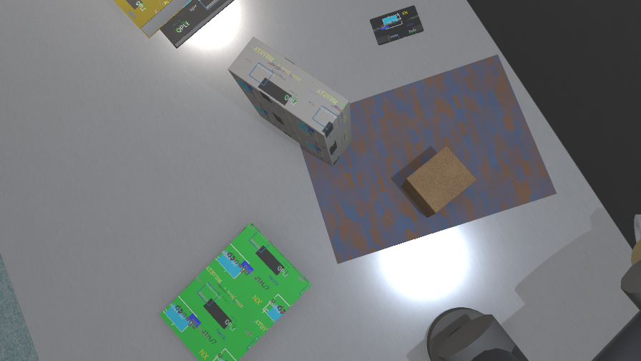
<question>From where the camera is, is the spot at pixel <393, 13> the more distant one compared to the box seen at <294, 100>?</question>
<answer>yes</answer>
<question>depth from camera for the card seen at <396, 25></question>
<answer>roughly 80 cm</answer>
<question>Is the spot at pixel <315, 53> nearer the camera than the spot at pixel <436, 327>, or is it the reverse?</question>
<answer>the spot at pixel <436, 327></answer>
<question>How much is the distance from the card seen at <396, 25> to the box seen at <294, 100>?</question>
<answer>roughly 33 cm</answer>
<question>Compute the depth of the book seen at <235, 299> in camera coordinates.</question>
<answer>roughly 72 cm</answer>
